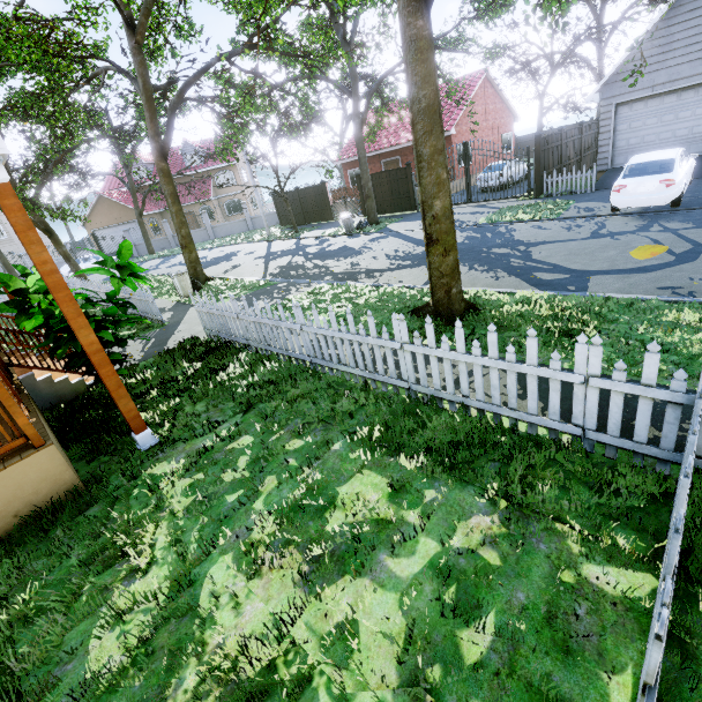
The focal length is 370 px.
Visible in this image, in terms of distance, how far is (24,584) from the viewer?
3.34m

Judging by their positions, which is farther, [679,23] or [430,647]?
[679,23]

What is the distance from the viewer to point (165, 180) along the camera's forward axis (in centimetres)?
1370

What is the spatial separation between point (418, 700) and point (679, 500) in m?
1.81

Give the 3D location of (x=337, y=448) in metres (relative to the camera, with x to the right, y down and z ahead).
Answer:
(-0.15, 1.10, 4.20)

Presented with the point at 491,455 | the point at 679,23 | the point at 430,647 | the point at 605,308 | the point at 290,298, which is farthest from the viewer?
the point at 679,23

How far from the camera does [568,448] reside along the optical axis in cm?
360

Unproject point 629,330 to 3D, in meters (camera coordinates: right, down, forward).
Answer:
(4.04, -0.30, 5.27)

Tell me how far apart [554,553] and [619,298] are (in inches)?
212

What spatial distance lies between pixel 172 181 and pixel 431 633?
15814 millimetres

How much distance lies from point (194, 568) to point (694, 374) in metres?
5.58

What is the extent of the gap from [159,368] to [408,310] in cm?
527

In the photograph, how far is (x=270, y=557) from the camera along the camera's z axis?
304 cm

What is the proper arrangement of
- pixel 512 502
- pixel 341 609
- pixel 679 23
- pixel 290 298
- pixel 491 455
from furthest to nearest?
pixel 679 23, pixel 290 298, pixel 491 455, pixel 512 502, pixel 341 609

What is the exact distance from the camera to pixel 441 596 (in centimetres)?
258

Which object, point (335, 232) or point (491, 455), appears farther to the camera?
point (335, 232)

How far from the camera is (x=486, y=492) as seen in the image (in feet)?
10.8

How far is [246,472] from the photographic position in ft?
13.7

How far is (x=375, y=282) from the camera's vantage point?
35.1 feet

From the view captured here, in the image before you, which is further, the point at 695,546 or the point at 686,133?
the point at 686,133

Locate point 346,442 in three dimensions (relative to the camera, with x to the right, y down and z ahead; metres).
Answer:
(-0.04, 1.04, 4.25)

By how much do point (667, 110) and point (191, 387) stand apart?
1950 centimetres

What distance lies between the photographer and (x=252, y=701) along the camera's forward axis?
2.24 m
